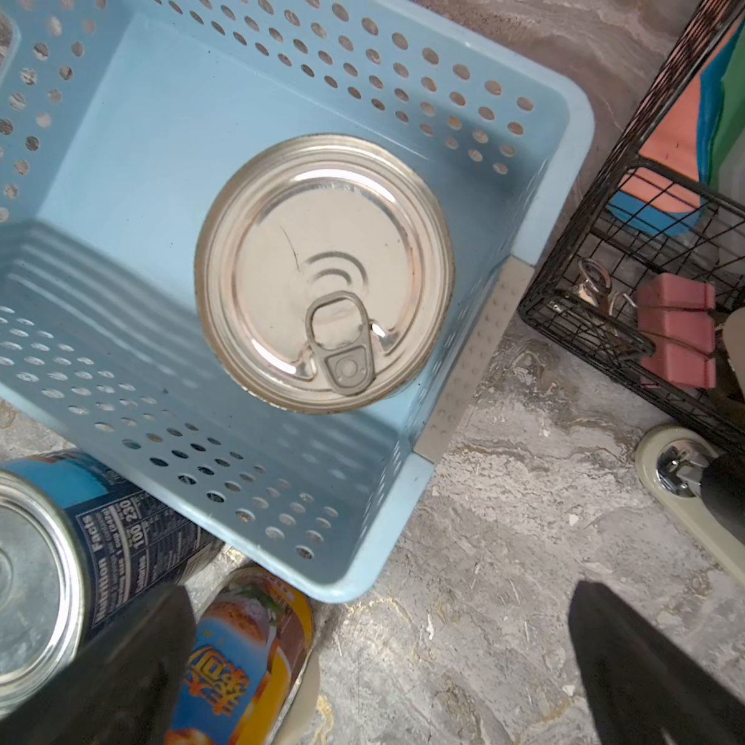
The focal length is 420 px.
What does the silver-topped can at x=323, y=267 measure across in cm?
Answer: roughly 8.6 centimetres
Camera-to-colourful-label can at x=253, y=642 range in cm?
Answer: Looks like 19.3 centimetres.
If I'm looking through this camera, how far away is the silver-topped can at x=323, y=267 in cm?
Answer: Looks like 14.1 centimetres.
